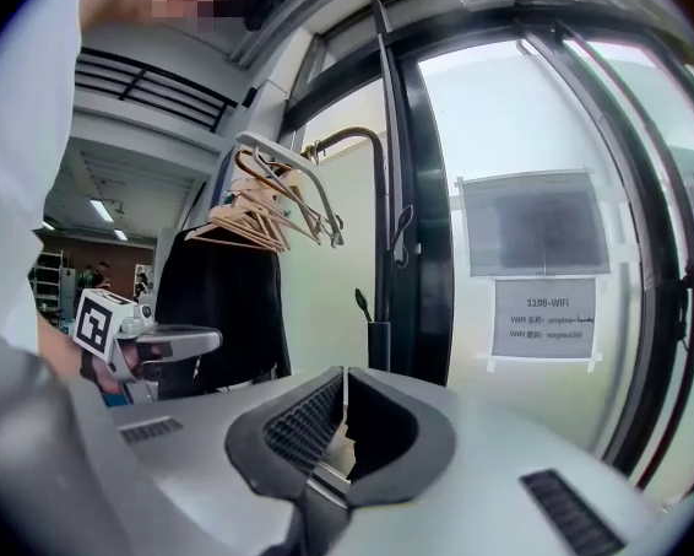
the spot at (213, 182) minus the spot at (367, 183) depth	53.3 centimetres
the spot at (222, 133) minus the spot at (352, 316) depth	108.7 centimetres
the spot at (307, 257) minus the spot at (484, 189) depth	48.2 centimetres
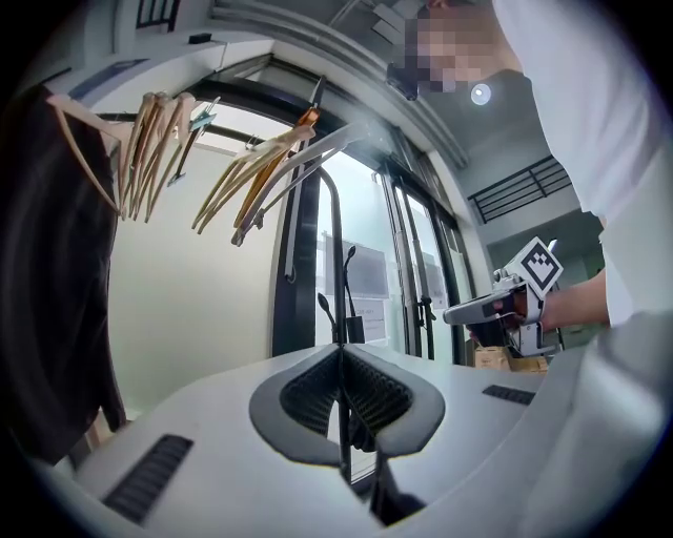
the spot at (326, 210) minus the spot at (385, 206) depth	-34.5 centimetres
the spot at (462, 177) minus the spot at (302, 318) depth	270.1 centimetres
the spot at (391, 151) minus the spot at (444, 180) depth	-120.0 centimetres
